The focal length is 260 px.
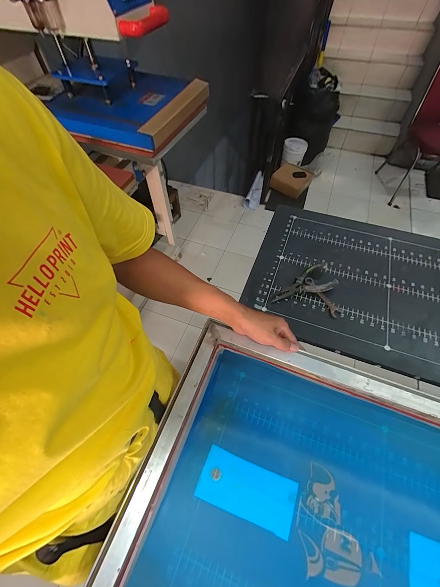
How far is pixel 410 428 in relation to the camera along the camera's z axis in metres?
0.425

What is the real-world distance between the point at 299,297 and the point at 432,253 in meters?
0.373

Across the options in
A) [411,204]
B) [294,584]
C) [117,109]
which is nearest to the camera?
[294,584]

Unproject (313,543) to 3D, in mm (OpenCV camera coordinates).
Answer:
(128, 343, 351)

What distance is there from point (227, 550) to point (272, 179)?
261.7cm

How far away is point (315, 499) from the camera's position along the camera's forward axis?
1.238 feet

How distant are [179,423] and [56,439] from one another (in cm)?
24.7

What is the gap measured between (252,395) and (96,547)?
30.1 cm

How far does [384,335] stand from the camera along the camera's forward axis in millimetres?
524

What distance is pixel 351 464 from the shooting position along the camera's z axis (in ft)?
1.310

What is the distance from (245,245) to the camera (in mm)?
1996

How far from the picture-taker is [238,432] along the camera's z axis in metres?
0.428

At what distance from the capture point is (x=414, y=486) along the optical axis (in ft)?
1.260

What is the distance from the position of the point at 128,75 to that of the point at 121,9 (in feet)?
0.998

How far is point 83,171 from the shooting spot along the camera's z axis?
0.241m

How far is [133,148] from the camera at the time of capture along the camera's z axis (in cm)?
80.2

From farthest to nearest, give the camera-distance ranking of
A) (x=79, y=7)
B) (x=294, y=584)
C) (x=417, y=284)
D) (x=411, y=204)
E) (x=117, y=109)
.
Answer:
(x=411, y=204)
(x=117, y=109)
(x=79, y=7)
(x=417, y=284)
(x=294, y=584)

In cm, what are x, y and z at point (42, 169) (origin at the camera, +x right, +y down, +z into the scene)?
(-14.0, -9.8, 20.2)

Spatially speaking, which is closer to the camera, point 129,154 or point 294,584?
point 294,584

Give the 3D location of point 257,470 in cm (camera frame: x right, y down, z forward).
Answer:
(5.8, 27.6, 39.9)

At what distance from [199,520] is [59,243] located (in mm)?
410
